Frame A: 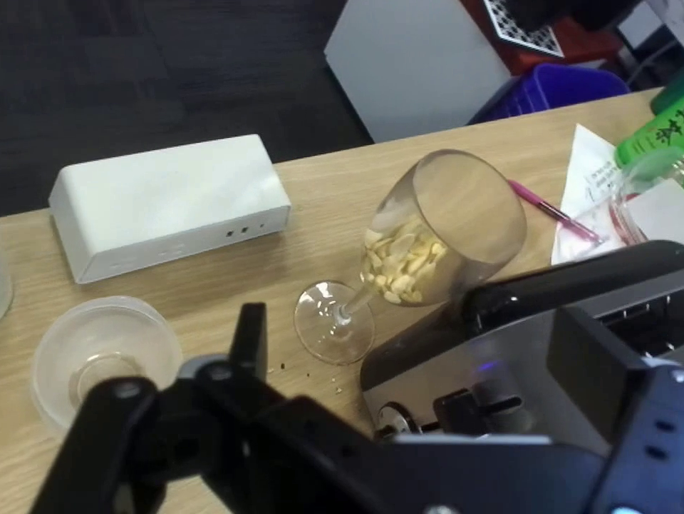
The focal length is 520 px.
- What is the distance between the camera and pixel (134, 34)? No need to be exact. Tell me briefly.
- Looking through the camera, pixel (134, 34) is about 5 ft away.
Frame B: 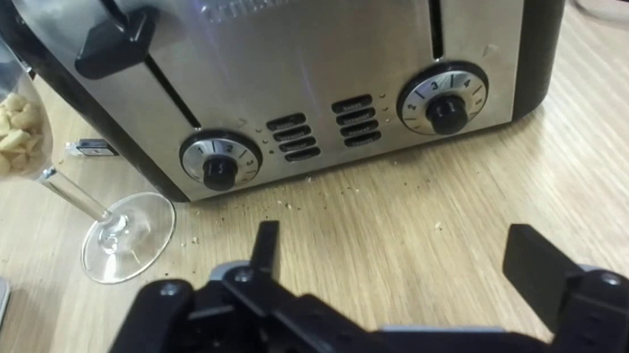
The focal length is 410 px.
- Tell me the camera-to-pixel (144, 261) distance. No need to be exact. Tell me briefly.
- Pixel (144, 261) lies at roughly 1 ft from the camera.
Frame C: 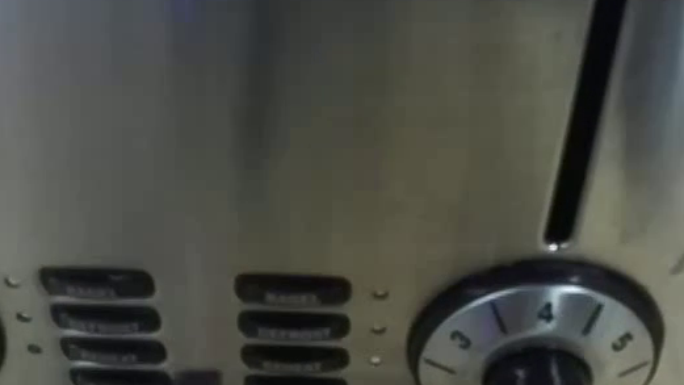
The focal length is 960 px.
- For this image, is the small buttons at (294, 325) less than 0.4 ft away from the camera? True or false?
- false
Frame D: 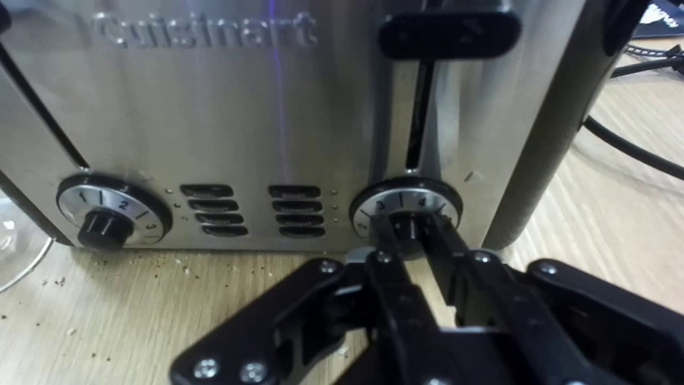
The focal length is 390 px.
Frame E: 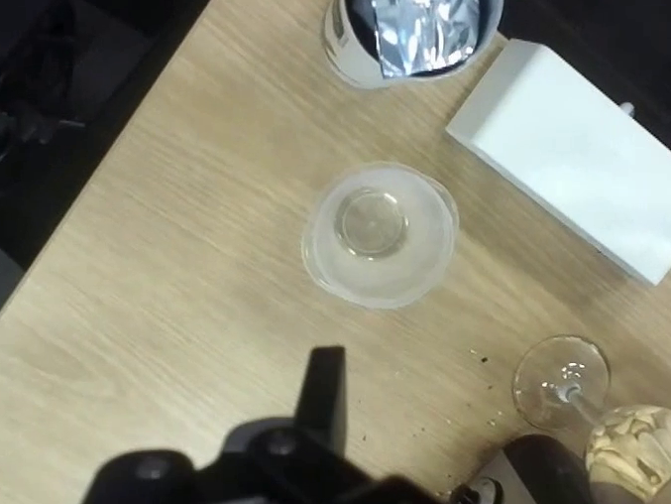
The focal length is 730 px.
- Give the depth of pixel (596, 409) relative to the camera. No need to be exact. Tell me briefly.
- The z-distance from the camera to pixel (596, 409) is 2 ft.
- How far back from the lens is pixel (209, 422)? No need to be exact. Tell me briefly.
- Pixel (209, 422) lies at roughly 2 ft from the camera.
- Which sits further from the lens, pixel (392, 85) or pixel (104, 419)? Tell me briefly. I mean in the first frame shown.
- Of pixel (104, 419) and pixel (392, 85), the more remote from the camera is pixel (392, 85).
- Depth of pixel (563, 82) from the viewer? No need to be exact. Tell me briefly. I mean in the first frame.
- The depth of pixel (563, 82) is 4 ft.
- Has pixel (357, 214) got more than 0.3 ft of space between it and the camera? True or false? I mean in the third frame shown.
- true
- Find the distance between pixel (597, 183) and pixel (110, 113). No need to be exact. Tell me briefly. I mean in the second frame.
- Between pixel (597, 183) and pixel (110, 113), the distance is 1 ft.
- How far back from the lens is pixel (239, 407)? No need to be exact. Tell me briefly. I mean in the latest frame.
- From where the picture was taken, pixel (239, 407) is about 2 ft away.
